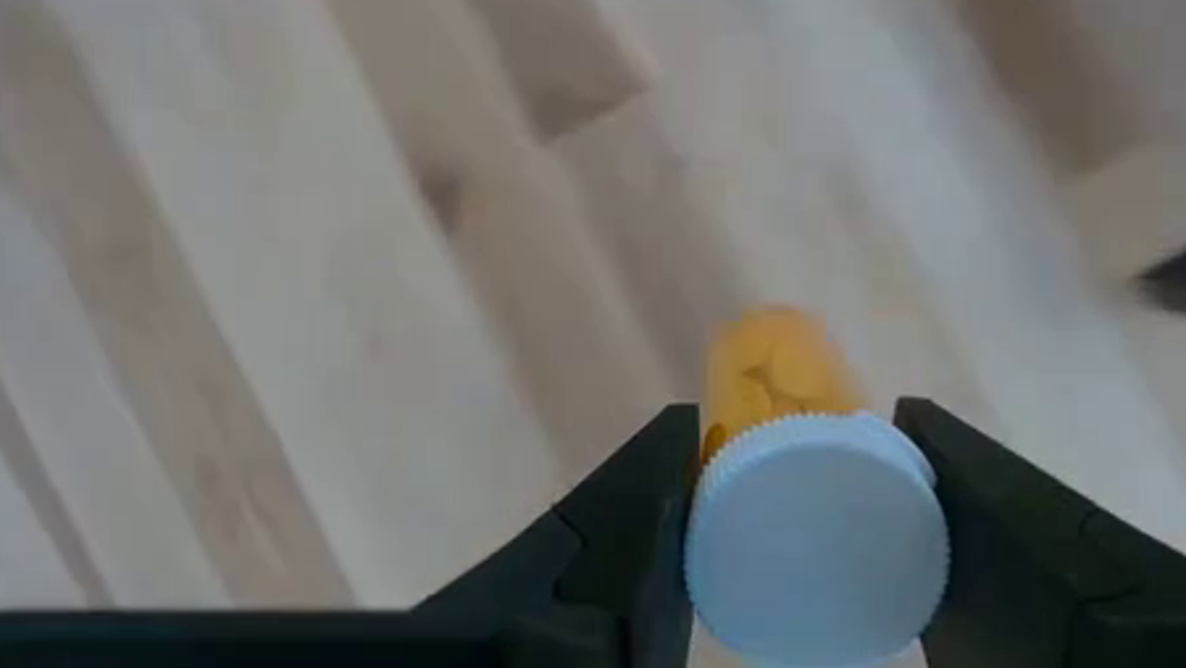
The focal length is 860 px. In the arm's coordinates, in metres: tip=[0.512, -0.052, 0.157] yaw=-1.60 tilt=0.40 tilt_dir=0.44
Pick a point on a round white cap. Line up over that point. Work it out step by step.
Round white cap: at (819, 543)
Where the gripper would land: (792, 438)
Offset right in the picture ≈ 0.005 m
Offset up in the picture ≈ -0.006 m
Picture right, in the arm's axes = (cos(yaw), sin(yaw)) = (cos(-1.60), sin(-1.60)) = (-0.029, -1.000)
Picture up, in the arm's axes = (-sin(yaw), cos(yaw)) = (1.000, -0.029)
Move = offset right * picture right + offset up * picture up = 0.005 * (-0.029, -1.000) + (-0.006) * (1.000, -0.029) = (-0.006, -0.005) m
New position = tip + move = (0.512, -0.052) + (-0.006, -0.005) = (0.506, -0.057) m
Distance to move = sqrt((-0.006)^2 + (-0.005)^2) = 0.008 m
Lined up before the move (within 0.02 m)? 0.008 < 0.02, so yes
